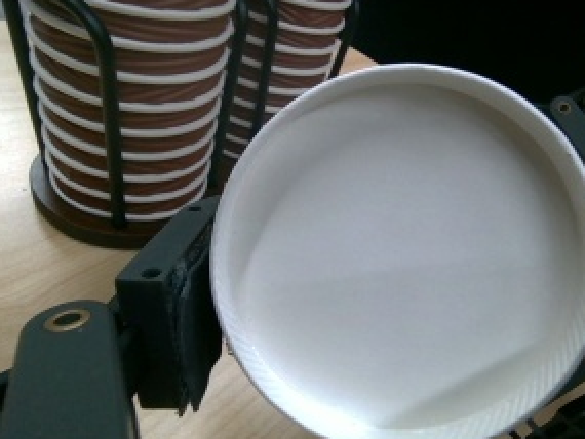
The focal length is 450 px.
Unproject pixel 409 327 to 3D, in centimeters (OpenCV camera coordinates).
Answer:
(2.2, 2.0, 8.1)

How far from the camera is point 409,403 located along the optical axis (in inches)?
3.09

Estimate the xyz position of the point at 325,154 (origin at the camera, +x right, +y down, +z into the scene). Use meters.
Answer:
(0.006, -0.012, 0.083)

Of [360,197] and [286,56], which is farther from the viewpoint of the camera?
[286,56]

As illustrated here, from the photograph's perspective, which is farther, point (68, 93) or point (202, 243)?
point (68, 93)

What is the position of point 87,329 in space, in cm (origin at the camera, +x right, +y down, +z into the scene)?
(-3.0, 1.6, 7.0)

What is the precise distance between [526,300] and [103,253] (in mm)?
224

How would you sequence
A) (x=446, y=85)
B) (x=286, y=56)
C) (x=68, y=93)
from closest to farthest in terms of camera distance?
(x=446, y=85) < (x=68, y=93) < (x=286, y=56)

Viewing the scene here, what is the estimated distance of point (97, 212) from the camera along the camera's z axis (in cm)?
24.9

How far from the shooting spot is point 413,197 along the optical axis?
0.268 ft

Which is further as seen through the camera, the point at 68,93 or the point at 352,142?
the point at 68,93

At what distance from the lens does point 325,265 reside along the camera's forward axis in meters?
0.08

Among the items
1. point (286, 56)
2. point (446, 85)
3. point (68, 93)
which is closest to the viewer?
point (446, 85)

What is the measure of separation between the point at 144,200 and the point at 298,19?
0.439ft

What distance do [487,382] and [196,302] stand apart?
55 mm

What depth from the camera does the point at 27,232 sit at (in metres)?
0.25

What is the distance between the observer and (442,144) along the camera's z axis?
8.0cm

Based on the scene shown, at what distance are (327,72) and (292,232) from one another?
9.96 inches

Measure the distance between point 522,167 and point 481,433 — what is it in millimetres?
47

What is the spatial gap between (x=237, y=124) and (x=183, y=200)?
0.228 ft

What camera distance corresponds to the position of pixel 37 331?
0.230 feet

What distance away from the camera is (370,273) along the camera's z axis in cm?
8.3

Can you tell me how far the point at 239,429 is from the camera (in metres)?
0.20
